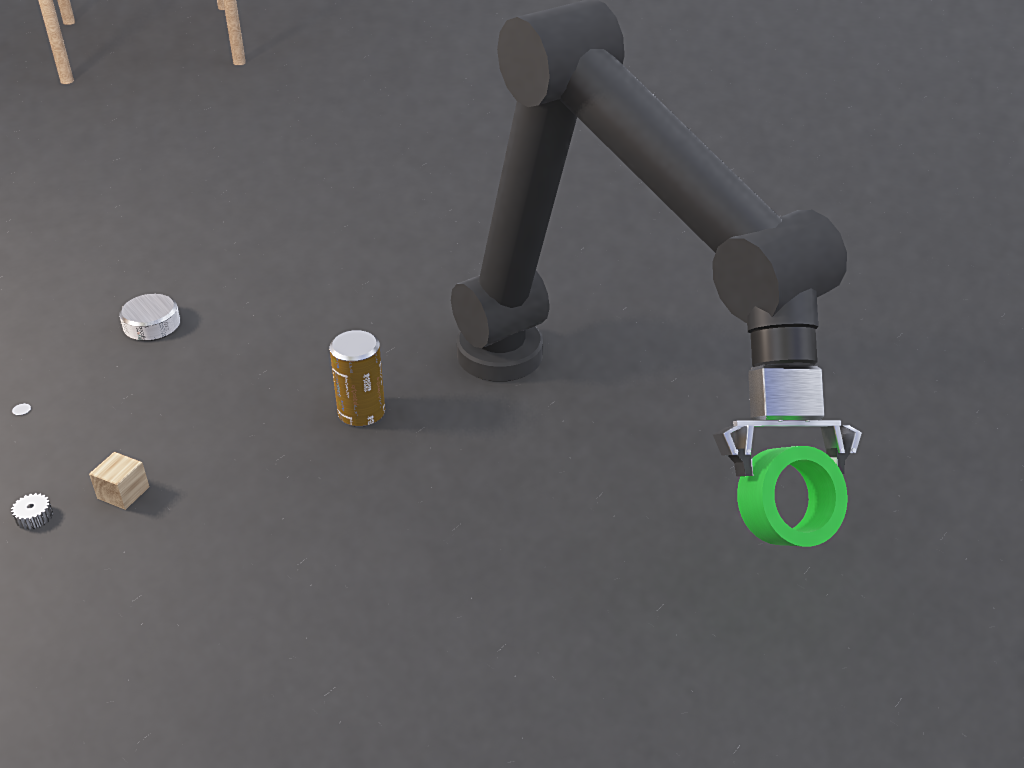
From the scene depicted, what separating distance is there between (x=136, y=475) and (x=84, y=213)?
0.774 m

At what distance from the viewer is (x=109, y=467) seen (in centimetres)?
131.5

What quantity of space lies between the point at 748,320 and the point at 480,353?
0.490 m

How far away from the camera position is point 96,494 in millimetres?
1329

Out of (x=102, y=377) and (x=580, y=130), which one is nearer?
(x=102, y=377)

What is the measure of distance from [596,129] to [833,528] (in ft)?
1.646

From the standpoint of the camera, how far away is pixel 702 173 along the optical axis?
44.30 inches

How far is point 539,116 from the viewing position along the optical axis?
121.2cm

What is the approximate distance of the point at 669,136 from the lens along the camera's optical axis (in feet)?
3.714

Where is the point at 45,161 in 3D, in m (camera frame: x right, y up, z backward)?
(-0.911, 0.435, -2.052)

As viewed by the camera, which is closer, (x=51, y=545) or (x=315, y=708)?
(x=315, y=708)

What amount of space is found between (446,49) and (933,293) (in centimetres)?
133.6

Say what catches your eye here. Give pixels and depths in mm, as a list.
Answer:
- cube [119, 480]: 1297 mm

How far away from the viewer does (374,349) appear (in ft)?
4.548

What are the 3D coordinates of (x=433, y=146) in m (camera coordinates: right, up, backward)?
(-0.158, 0.479, -2.117)

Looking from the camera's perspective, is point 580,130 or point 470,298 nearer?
point 470,298

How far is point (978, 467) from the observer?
1.395 meters

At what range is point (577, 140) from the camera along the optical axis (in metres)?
2.143
